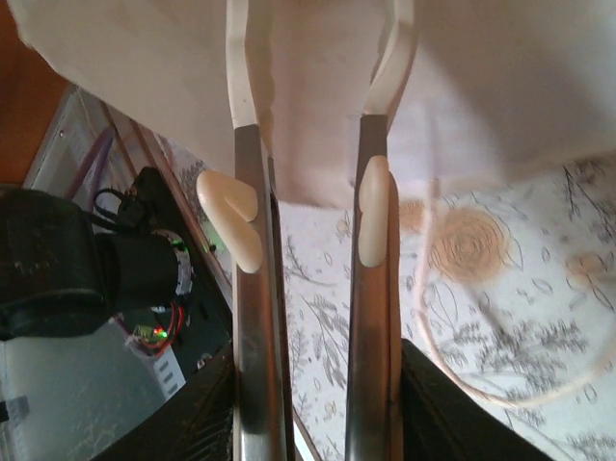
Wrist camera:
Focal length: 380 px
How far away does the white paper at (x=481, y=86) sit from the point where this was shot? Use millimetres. I'd say 187 millimetres.
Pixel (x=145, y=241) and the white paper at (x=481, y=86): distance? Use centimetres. The distance is about 25.0 centimetres.
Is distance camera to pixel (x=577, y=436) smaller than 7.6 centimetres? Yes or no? no
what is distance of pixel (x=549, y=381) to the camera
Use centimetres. It's roughly 17.3 centimetres from the lens.
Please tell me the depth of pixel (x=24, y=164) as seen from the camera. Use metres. Pixel (x=24, y=164) sits about 0.536 metres away.
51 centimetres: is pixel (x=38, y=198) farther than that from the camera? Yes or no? no
